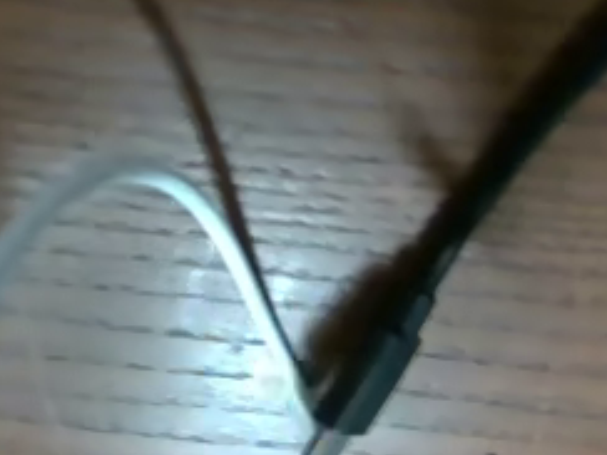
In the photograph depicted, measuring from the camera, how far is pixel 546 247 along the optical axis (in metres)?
0.129

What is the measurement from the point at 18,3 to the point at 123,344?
0.181 feet

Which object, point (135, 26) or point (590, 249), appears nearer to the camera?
point (135, 26)

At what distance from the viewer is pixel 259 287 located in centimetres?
12.6

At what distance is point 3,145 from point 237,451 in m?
0.067

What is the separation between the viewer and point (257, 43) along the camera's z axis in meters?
0.109

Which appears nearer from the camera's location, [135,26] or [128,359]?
[135,26]

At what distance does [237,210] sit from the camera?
120 mm

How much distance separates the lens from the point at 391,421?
0.464 feet

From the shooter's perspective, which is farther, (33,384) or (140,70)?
(33,384)

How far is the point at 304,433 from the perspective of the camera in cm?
14.1

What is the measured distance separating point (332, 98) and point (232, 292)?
1.32 inches

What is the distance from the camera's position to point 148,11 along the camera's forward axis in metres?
0.105

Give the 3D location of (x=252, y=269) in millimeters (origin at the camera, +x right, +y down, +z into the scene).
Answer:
(-8, 7, 124)

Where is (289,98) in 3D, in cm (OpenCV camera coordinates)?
(-0.2, -1.8, 11.3)

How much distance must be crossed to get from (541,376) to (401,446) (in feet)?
0.086

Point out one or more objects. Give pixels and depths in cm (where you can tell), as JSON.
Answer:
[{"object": "black cable", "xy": [548, 128]}, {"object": "plug", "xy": [359, 389], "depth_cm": 13.0}]

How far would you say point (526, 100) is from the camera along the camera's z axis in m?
0.118
